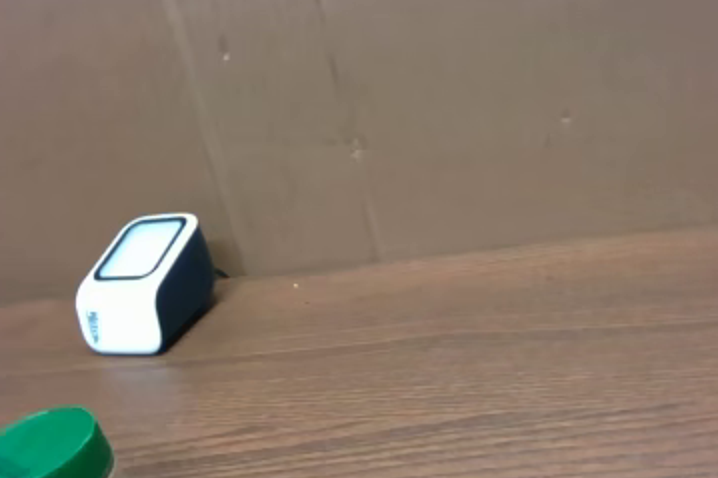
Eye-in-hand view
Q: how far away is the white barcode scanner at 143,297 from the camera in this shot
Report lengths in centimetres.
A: 55.2 centimetres.
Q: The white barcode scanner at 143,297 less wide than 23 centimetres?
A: Yep.
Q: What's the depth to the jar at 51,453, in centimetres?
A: 31.3 centimetres.
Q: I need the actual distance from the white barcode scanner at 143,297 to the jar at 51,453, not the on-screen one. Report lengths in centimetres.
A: 25.2 centimetres.
